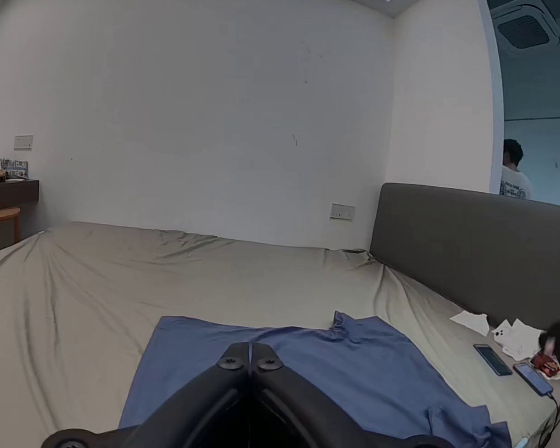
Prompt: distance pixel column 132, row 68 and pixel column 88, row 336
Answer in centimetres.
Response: 148.2

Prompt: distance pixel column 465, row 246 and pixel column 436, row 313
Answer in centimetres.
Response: 33.5

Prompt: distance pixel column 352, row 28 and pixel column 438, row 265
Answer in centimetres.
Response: 163.9

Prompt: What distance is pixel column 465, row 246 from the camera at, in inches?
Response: 37.9

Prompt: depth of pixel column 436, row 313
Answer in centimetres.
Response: 86.6

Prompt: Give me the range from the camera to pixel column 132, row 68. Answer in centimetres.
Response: 119.6

